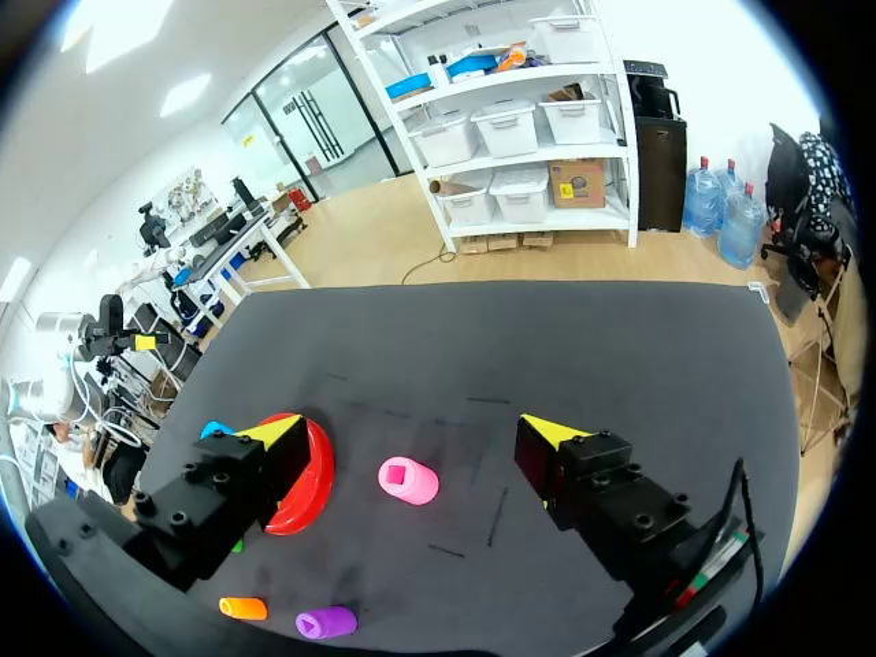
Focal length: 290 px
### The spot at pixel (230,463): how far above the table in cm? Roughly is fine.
23

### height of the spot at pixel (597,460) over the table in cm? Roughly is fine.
19

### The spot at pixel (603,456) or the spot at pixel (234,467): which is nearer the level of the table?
spot at pixel (603,456)

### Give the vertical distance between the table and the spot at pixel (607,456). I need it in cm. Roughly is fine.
19

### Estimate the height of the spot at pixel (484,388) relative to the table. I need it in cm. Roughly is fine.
0

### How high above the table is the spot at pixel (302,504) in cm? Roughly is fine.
2

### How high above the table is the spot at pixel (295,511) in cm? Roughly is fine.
2

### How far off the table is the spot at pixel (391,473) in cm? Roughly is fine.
5

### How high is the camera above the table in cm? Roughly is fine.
28

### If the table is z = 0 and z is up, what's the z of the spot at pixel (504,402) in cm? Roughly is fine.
0

